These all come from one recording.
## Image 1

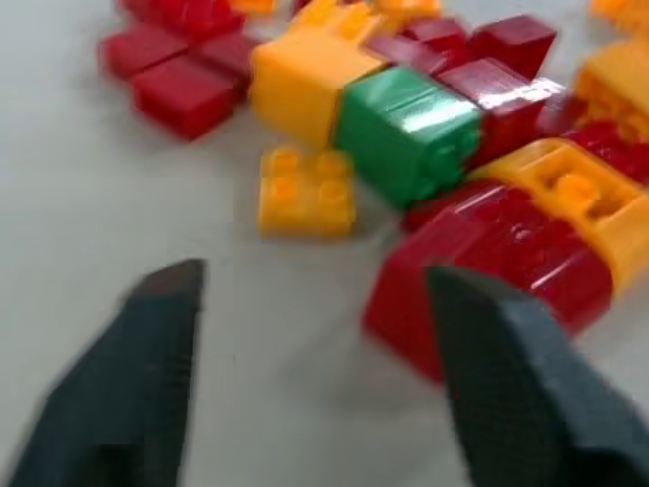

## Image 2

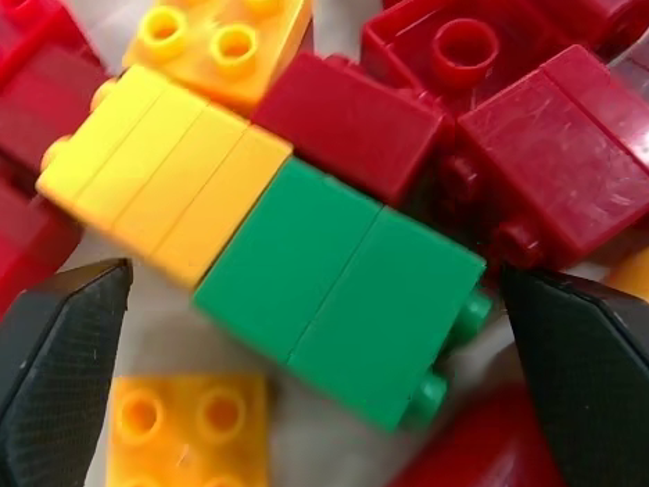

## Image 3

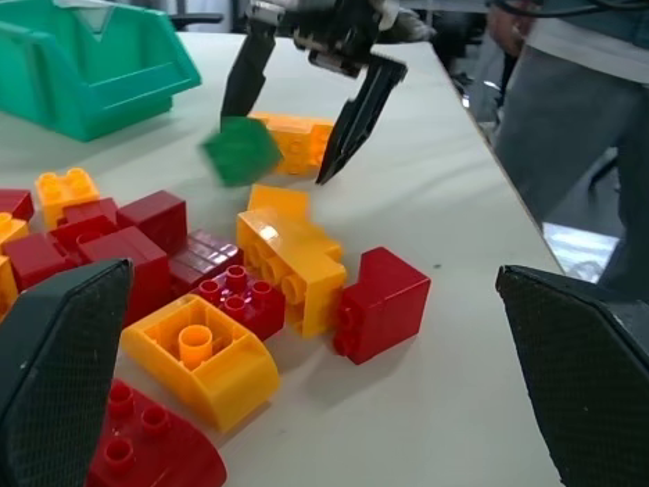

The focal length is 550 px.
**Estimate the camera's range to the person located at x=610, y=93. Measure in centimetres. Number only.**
85.9

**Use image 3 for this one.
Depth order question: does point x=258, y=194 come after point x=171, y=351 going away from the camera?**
yep

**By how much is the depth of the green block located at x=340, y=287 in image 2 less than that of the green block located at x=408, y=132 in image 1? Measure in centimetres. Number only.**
8.4

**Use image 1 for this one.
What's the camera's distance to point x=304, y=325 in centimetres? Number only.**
15.3

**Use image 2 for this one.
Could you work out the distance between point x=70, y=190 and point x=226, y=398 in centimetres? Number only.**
4.8

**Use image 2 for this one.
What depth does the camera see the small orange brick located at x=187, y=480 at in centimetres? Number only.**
9.3

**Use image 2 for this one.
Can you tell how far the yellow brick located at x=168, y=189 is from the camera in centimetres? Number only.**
9.7

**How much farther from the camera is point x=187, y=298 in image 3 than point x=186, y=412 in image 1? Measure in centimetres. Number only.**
13.7

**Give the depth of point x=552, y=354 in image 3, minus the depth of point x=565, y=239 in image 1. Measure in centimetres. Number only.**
-7.3

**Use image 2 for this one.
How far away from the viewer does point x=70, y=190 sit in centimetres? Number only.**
9.7

